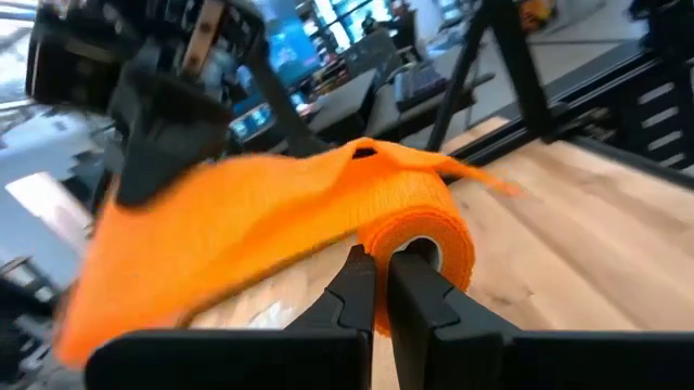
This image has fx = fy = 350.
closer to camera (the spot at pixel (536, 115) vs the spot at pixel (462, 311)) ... The spot at pixel (462, 311).
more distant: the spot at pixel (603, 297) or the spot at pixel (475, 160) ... The spot at pixel (475, 160).
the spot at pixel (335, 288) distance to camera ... 3 inches.
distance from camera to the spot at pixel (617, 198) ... 15 inches.
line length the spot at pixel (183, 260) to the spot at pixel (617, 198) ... 17 inches.
